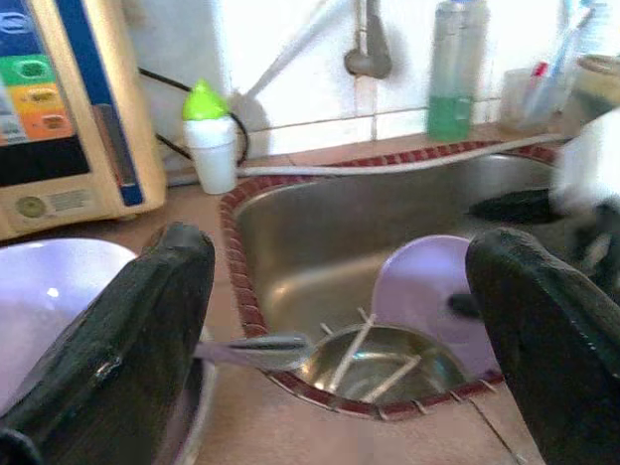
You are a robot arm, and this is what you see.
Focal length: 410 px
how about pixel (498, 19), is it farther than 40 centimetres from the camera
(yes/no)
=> yes
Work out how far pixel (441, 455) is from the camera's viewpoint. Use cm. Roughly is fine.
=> 18 centimetres
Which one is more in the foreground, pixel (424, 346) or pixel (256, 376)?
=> pixel (256, 376)
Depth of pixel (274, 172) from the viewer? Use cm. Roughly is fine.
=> 48 centimetres
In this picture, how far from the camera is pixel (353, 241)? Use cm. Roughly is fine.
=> 53 centimetres
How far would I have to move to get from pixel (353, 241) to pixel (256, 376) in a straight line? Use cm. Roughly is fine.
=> 32 centimetres
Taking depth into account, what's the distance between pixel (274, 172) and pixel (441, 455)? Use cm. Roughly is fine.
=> 36 centimetres
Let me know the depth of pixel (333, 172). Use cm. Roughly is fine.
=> 49 centimetres
